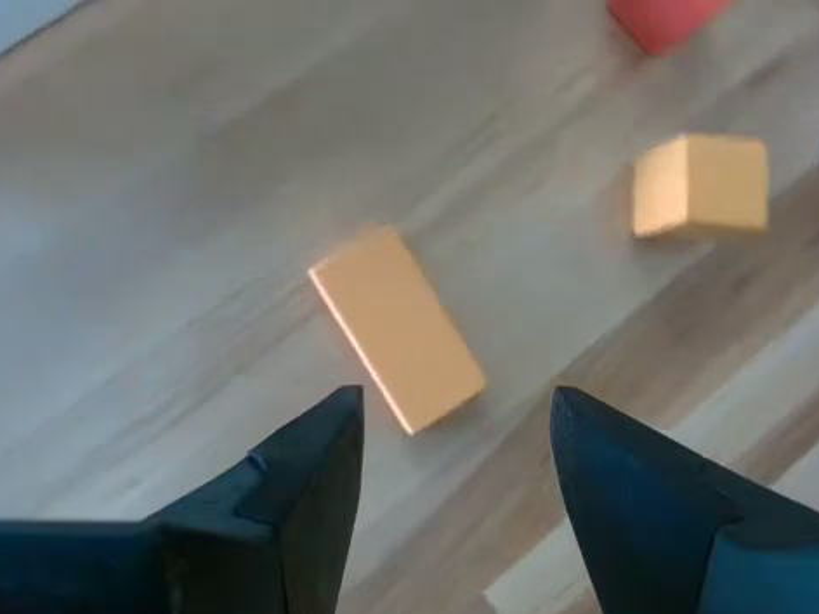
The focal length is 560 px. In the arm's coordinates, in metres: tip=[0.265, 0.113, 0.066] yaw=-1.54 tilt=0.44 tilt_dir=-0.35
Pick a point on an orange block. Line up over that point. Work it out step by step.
Orange block: pixel (396, 326)
Where the gripper would land: (411, 391)
Offset right in the picture ≈ -0.005 m
Offset up in the picture ≈ 0.020 m
Picture right, in the arm's axes = (cos(yaw), sin(yaw)) = (cos(-1.54), sin(-1.54)) = (0.031, -1.000)
Picture up, in the arm's axes = (-sin(yaw), cos(yaw)) = (1.000, 0.031)
Move = offset right · picture right + offset up · picture up = -0.005 · (0.031, -1.000) + 0.020 · (1.000, 0.031) = (0.020, 0.006) m
Goal = tip + move = (0.265, 0.113) + (0.020, 0.006) = (0.285, 0.119) m
Length of the move = √(0.020² + 0.006²) = 0.021 m
Lined up before the move (within 0.02 m)? 0.021 ≥ 0.02, so no
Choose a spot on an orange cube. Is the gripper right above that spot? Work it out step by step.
Orange cube: pixel (696, 184)
Where the gripper would land: (411, 391)
Offset right in the picture ≈ 0.090 m
Offset up in the picture ≈ 0.065 m
Picture right, in the arm's axes = (cos(yaw), sin(yaw)) = (cos(-1.54), sin(-1.54)) = (0.031, -1.000)
Picture up, in the arm's axes = (-sin(yaw), cos(yaw)) = (1.000, 0.031)
Move = offset right · picture right + offset up · picture up = 0.090 · (0.031, -1.000) + 0.065 · (1.000, 0.031) = (0.068, -0.088) m
Goal = tip + move = (0.265, 0.113) + (0.068, -0.088) = (0.333, 0.025) m
Length of the move = √(0.068² + (-0.088)²) = 0.111 m
Lined up (within 0.02 m)? 0.111 ≥ 0.02, so no
